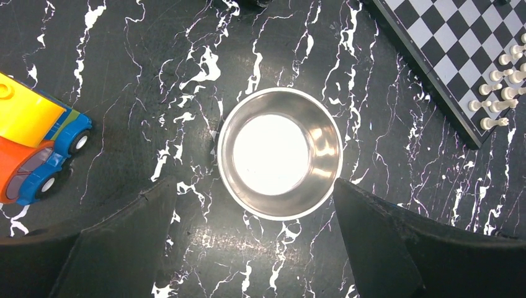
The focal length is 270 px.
After a 20cm push forward along its pointing axis, is the end effector still shy of the board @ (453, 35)?
Yes.

How far off are the gripper fingertips from the steel bowl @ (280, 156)? Use cm. Tell me briefly.
17.0cm.

Measure the sideways offset of the board from the jaws. Use cm. Answer in a sentence.
It's 28.0cm right.

Horizontal alignment with the toy car @ (44, 133) requires moving which way, left or right? Tell me briefly.
Left, no doubt.

What's the along-axis gap between the gripper tips and the toy car @ (44, 133)? Use cm. Tell me briefly.
3.9cm from the fingertips.

